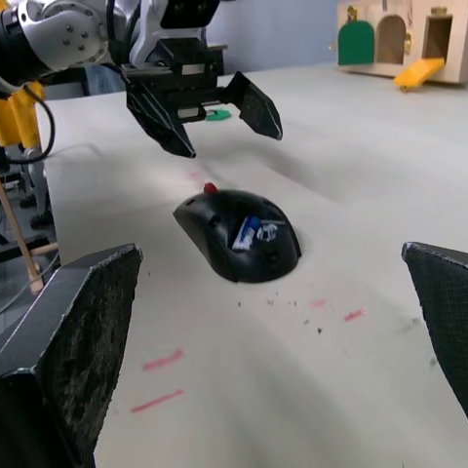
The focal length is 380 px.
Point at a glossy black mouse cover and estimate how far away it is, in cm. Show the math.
Pixel: (246, 236)
Edges: (207, 259), (276, 206)
Apparent span = √((276 - 207)² + (259 - 206)²) = 87 px
Physical span ≈ 5.8 cm
Depth = focal length · physical span / apparent span = 380 · 5.8 / 87 = 25.3 cm
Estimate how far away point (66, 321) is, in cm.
6.2
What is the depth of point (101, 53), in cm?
32.7
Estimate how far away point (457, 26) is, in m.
0.61
